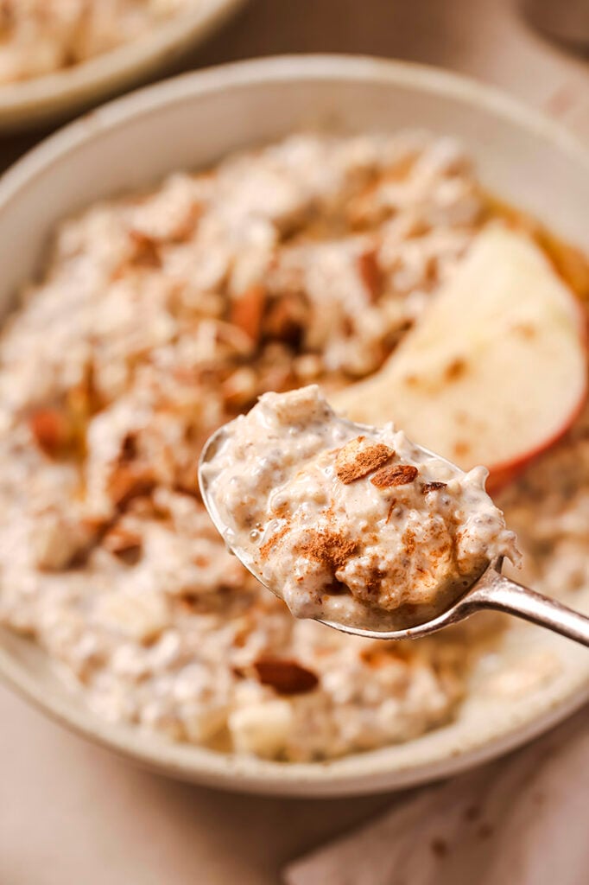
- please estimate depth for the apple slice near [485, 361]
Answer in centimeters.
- 34.4 centimeters.
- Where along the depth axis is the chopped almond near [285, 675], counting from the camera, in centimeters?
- 31.3 centimeters.
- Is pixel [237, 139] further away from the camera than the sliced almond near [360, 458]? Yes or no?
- Yes.
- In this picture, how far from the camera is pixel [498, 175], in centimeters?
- 39.2 centimeters.
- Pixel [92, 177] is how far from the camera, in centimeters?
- 39.5 centimeters.
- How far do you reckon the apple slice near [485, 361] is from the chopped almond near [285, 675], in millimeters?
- 87 millimeters.
